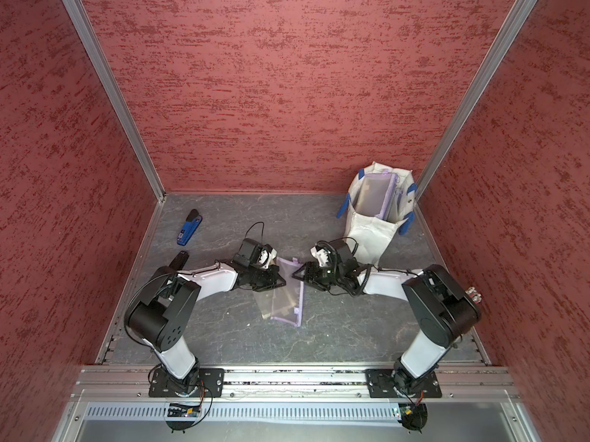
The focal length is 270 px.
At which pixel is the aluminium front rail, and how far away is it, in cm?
(459, 382), 76.9 cm
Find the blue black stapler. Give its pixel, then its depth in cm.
(194, 219), 111.9 cm
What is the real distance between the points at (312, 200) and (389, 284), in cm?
67.1
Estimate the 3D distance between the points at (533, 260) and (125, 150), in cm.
132.6
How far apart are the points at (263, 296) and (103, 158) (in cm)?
69.6
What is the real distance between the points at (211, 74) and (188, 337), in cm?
83.8
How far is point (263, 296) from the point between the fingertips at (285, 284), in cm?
9.4
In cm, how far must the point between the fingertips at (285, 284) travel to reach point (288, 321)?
11.6
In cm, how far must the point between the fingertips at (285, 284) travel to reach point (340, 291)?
20.2
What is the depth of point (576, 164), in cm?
60.1
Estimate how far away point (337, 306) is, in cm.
90.4
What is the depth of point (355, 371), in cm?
78.9
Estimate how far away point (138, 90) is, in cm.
90.3
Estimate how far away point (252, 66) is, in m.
0.830
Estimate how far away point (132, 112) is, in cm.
96.0
